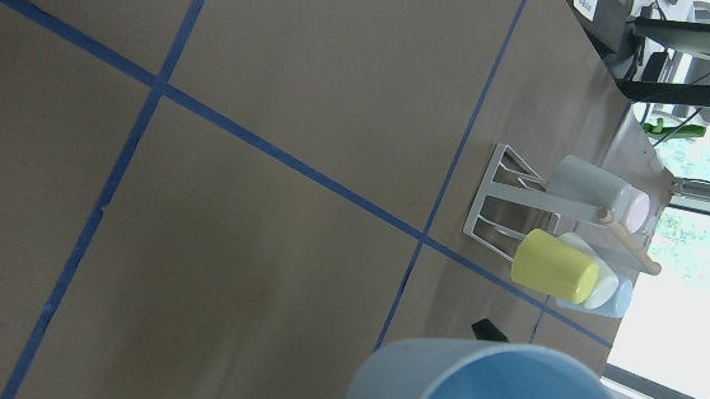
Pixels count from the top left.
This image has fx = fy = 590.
**To pick up the yellow-green IKEA cup at [547, 266], how wide is it across?**
2.5 inches

**The yellow-green IKEA cup at [547, 266]: how long?**
3.8 inches

**Range to the yellow-green IKEA cup at [547, 266]?**
27.9 inches

